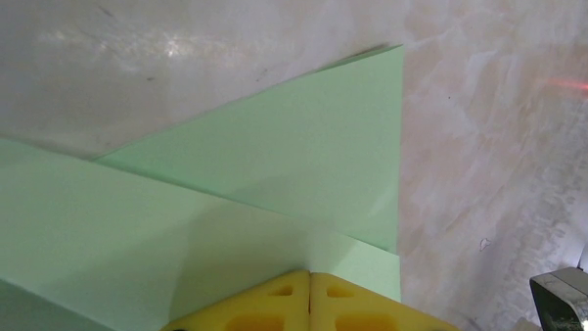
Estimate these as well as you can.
To get my fingers lined up with the paper at <294, 159>, which way and how far do I move sideways? Just about 0.003 meters to the left.
